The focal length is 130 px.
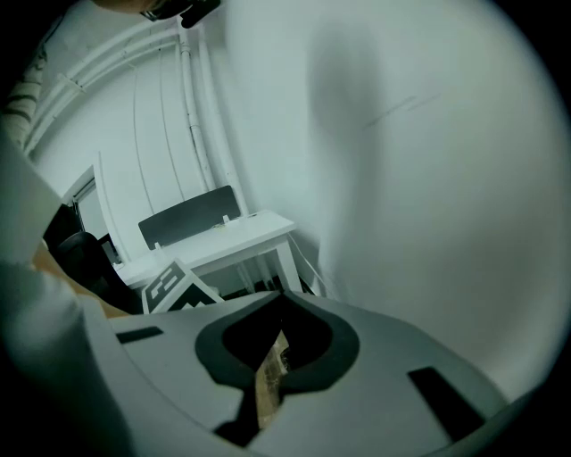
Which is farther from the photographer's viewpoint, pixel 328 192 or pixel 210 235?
pixel 210 235

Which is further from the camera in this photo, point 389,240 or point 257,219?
point 257,219

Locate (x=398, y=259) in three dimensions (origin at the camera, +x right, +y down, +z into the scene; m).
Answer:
(0.272, 0.078, 0.264)

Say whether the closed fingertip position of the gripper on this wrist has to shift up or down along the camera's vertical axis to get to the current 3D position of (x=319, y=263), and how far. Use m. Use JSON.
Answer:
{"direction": "down", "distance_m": 0.149}

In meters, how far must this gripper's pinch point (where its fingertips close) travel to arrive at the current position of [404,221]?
0.289

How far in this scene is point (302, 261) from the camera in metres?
0.978

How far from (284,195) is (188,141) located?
84.3 cm

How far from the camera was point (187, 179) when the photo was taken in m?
0.903

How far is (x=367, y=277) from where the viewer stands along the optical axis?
0.391 metres

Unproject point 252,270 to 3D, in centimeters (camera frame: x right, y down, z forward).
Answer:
(-30.5, 40.1, 120.1)

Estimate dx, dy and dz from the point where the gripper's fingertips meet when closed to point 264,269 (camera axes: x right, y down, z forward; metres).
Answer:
(-0.177, 0.327, 1.068)

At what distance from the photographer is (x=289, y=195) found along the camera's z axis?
74.8cm

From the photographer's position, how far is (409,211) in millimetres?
210

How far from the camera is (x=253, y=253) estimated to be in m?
0.474

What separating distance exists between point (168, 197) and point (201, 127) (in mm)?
628

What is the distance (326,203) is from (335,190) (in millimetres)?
71

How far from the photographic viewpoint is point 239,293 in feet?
3.991

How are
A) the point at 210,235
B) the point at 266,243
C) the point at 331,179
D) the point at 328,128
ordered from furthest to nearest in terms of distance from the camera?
the point at 210,235 → the point at 266,243 → the point at 331,179 → the point at 328,128

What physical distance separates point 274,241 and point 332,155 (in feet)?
1.105

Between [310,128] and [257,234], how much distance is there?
1.309 feet

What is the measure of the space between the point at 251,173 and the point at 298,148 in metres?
0.684

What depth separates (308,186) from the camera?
1.757 ft

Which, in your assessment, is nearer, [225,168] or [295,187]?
[295,187]

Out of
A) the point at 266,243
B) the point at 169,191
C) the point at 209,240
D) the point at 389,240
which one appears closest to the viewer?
the point at 389,240

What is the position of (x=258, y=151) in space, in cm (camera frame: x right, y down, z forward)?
(-20.5, -58.2, 95.2)

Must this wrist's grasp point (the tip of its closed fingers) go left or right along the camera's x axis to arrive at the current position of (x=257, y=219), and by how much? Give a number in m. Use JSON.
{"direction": "left", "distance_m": 0.150}

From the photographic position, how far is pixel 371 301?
0.395m
